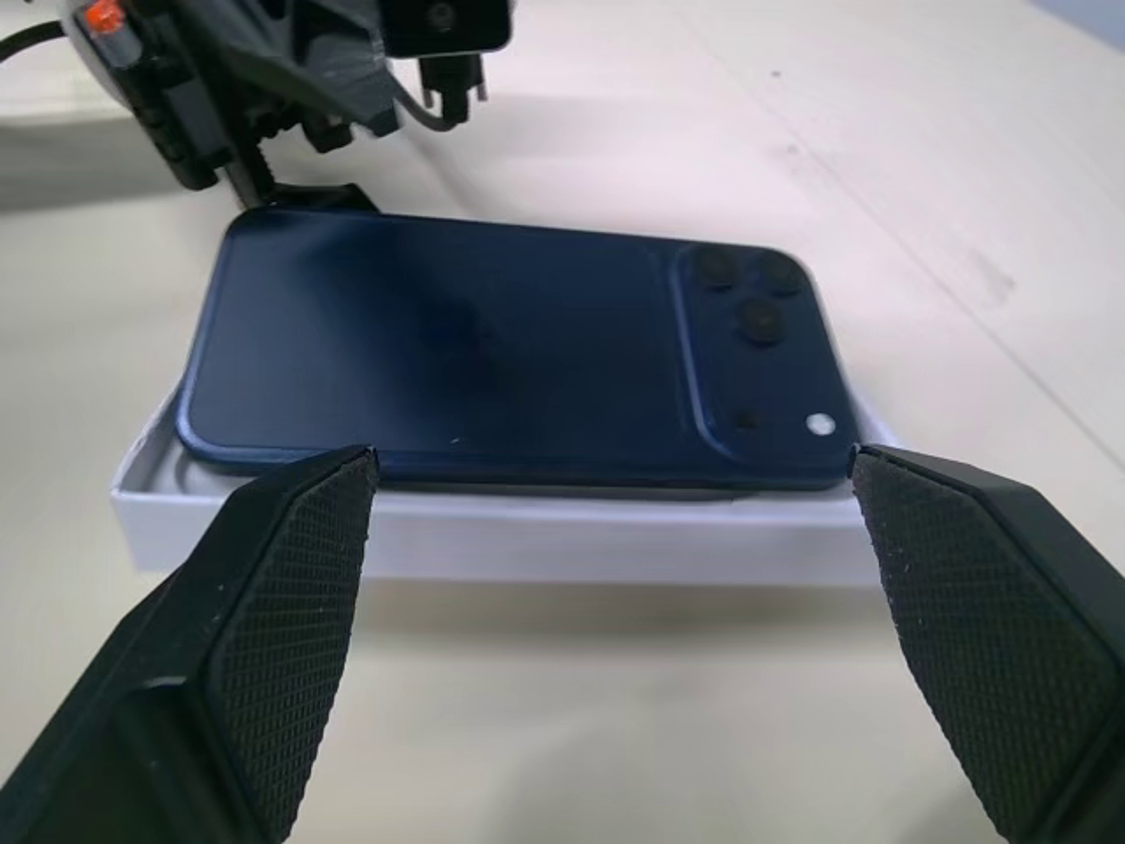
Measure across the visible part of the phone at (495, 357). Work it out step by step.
Actual size ≈ 13.9 cm
Edges: (197, 333), (843, 385)
Size in the image = √((843 - 197)² + (385 - 333)²) = 648 px
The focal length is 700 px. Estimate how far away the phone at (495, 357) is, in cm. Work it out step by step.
Depth = focal length · actual size / size in the image = 700 · 13.9 / 648 = 15.0 cm
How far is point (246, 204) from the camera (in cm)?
19.3
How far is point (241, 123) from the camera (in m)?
0.175
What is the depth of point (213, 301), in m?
0.143
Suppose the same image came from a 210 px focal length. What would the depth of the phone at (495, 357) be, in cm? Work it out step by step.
Depth = focal length · actual size / size in the image = 210 · 13.9 / 648 = 4.5 cm
